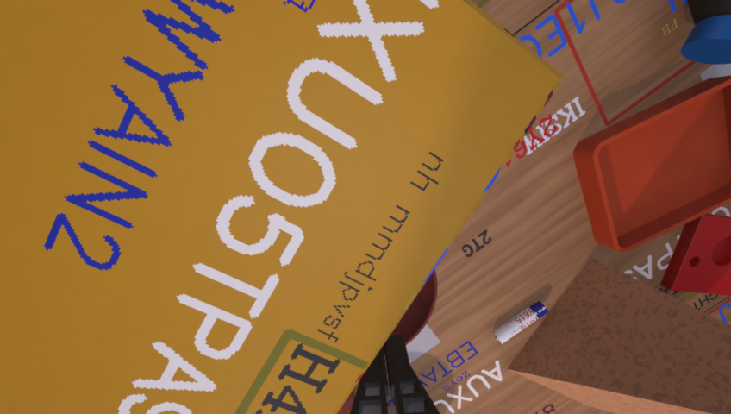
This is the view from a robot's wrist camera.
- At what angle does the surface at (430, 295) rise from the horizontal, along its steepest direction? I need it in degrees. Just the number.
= 80
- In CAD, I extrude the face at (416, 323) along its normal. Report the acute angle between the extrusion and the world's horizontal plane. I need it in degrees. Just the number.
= 8
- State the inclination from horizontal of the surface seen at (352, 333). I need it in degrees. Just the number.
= 0
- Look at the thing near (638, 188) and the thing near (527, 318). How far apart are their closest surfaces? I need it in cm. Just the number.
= 6.3
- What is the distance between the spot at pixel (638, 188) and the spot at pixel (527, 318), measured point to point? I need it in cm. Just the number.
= 12.7
